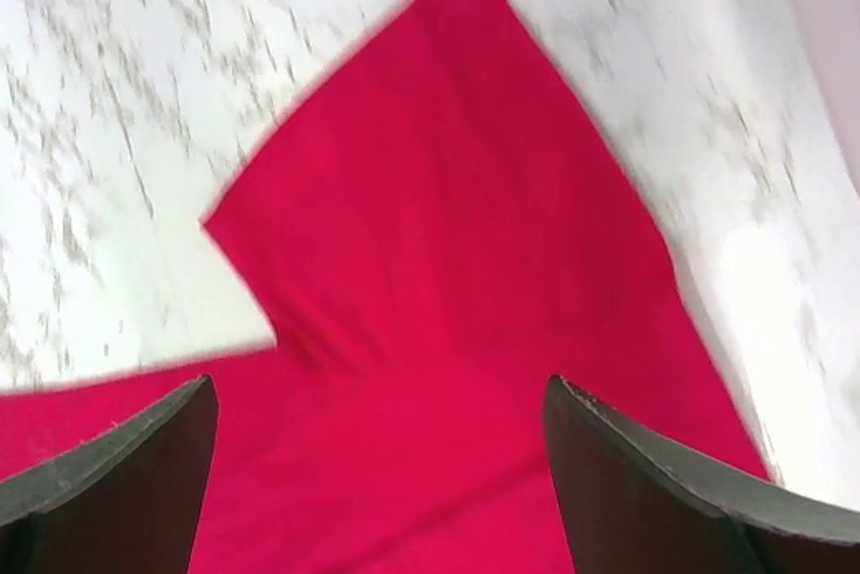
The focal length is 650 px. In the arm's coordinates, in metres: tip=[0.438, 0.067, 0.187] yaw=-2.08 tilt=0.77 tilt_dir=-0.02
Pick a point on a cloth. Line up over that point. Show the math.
Cloth: at (439, 234)
Where the gripper would land: (528, 285)
Error right in the picture ~ -0.043 m
Error up in the picture ~ 0.021 m
Picture right, in the arm's axes = (cos(yaw), sin(yaw)) = (cos(-2.08), sin(-2.08)) = (-0.487, -0.873)
Picture up, in the arm's axes = (-sin(yaw), cos(yaw)) = (0.873, -0.487)
Move = error right * picture right + error up * picture up = -0.043 * (-0.487, -0.873) + 0.021 * (0.873, -0.487) = (0.039, 0.027) m
New position = tip + move = (0.438, 0.067) + (0.039, 0.027) = (0.477, 0.094) m
Distance to move = sqrt(0.039**2 + 0.027**2) = 0.047 m
Lined up before the move (within 0.02 m)? 0.047 >= 0.02, so no
